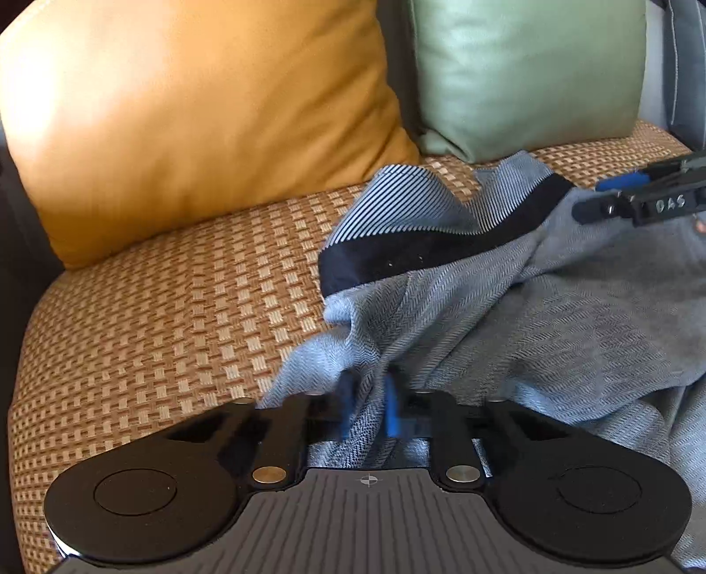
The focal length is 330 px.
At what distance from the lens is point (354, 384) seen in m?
0.120

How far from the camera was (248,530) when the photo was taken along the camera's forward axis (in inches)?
1.71

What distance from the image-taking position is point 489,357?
142mm

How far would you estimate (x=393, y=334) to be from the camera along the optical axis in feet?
0.470

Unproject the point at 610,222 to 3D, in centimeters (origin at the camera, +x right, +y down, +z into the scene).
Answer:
(16.8, -5.4, 17.6)

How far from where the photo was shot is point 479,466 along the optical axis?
0.200ft

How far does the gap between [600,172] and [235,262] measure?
0.388 m

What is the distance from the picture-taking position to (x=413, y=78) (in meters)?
0.272

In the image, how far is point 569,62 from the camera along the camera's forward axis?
22.7cm

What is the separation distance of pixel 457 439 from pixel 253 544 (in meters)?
0.051

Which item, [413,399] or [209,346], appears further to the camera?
[209,346]

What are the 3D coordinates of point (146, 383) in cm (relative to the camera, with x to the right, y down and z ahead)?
(-14.2, 5.4, 17.6)

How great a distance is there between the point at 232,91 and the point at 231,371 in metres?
0.186

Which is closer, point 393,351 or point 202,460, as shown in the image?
point 202,460

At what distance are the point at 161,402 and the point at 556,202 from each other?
0.292m

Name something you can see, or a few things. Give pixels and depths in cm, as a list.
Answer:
- orange cushion (199, 115): 18.4 cm
- sofa (155, 309): 20.8 cm
- crumpled blue-grey garment (508, 309): 15.8 cm

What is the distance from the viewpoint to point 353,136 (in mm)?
241
